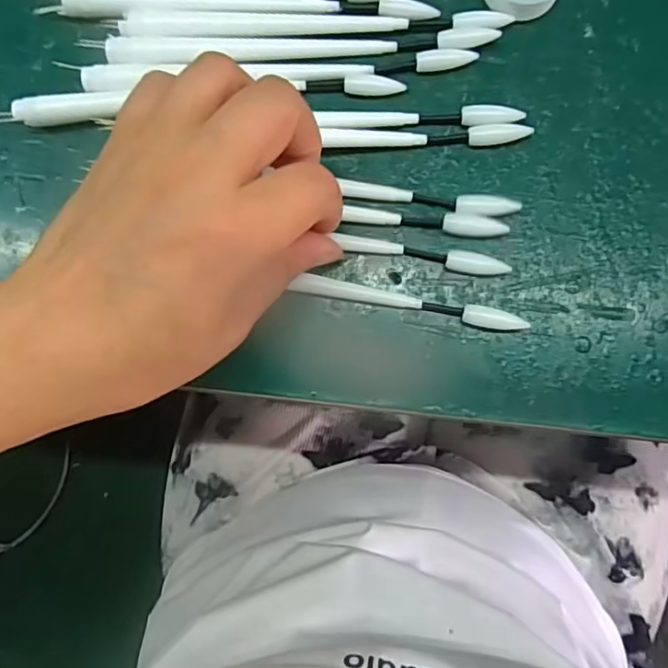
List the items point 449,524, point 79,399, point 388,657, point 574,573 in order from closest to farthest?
1. point 79,399
2. point 388,657
3. point 449,524
4. point 574,573

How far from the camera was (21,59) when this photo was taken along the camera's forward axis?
244 millimetres

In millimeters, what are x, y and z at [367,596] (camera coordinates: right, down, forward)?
(18, 139, 311)

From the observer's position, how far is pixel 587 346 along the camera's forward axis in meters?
0.22

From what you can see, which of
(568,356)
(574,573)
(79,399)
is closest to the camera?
(79,399)

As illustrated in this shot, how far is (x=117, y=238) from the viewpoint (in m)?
0.16

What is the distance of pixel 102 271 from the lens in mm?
162

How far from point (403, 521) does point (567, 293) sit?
18.9cm

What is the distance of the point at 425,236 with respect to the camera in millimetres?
228

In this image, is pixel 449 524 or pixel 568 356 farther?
pixel 449 524

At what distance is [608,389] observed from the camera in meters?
0.22

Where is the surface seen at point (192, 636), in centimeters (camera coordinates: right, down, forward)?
(-6.9, 14.7, 28.7)

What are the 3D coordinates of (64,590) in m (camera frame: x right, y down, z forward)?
(-0.420, 0.399, 0.918)

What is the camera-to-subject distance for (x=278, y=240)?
0.551ft

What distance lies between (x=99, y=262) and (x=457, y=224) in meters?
0.13

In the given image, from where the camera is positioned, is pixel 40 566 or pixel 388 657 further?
pixel 40 566

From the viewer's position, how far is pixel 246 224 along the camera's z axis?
160 millimetres

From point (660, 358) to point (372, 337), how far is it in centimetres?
11.1

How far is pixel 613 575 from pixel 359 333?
0.30 metres

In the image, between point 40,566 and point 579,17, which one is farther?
point 40,566

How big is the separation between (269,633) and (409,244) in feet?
0.68

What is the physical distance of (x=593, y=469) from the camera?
1.368 ft

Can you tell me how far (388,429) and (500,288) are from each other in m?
0.24
